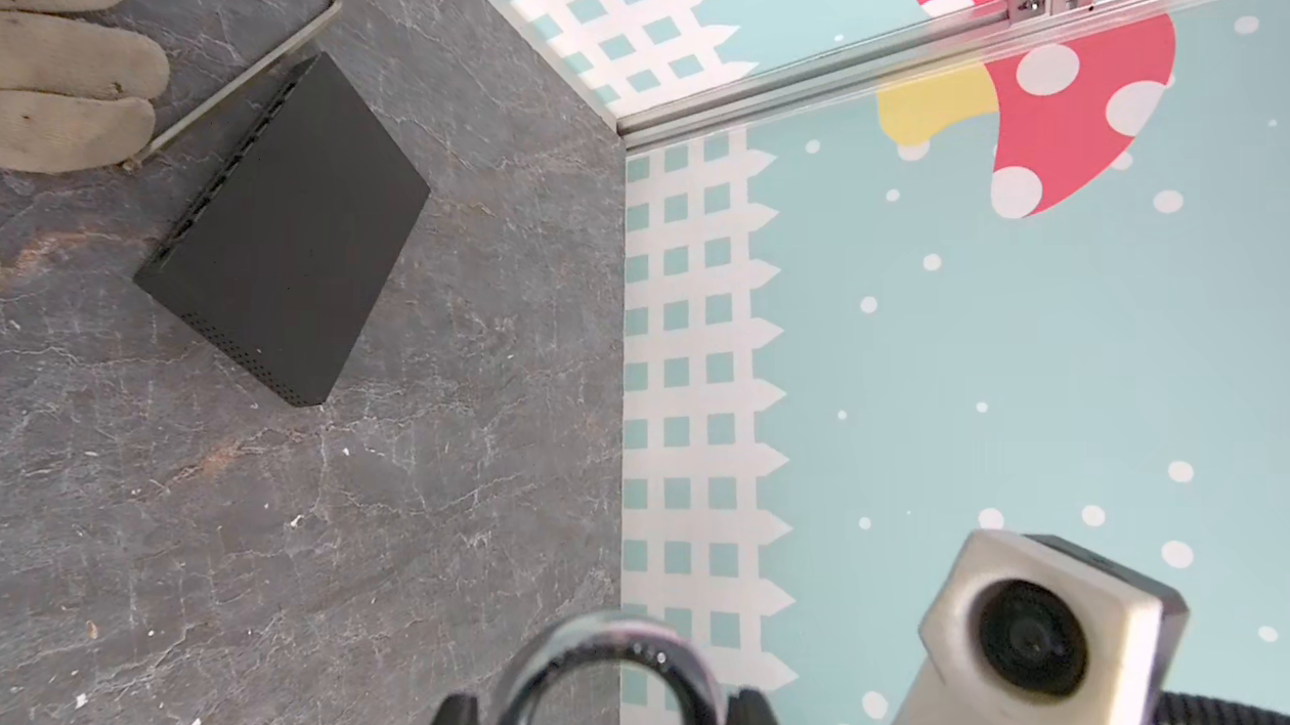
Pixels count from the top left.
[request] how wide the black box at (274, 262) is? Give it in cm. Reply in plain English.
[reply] The estimated width of the black box at (274, 262) is 9.9 cm.
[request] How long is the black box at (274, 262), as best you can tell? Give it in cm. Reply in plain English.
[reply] From one end to the other, the black box at (274, 262) is roughly 15.8 cm.
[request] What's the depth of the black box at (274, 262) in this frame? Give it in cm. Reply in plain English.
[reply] From the lens, the black box at (274, 262) is about 34.7 cm away.
